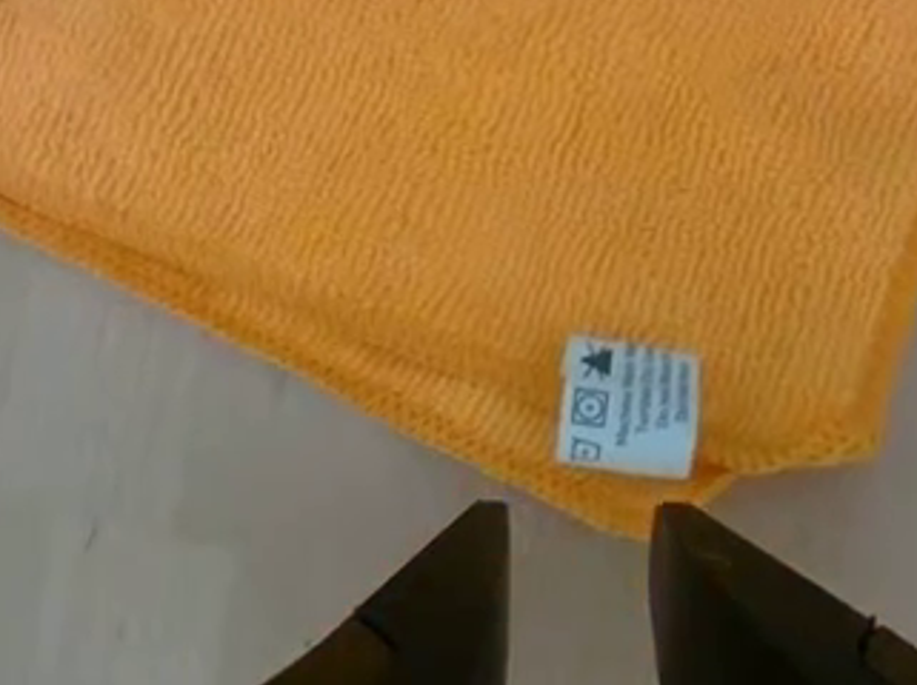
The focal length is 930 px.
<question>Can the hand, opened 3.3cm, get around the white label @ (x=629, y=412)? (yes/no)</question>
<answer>yes</answer>
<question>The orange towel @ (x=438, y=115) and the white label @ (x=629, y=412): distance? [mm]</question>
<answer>As the crow flies, the orange towel @ (x=438, y=115) to the white label @ (x=629, y=412) is 59mm.</answer>
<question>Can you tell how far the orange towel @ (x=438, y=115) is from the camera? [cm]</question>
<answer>The orange towel @ (x=438, y=115) appears at a camera distance of 15.5cm.</answer>
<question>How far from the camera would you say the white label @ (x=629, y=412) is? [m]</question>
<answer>In this image, the depth of the white label @ (x=629, y=412) is roughly 0.141m.</answer>
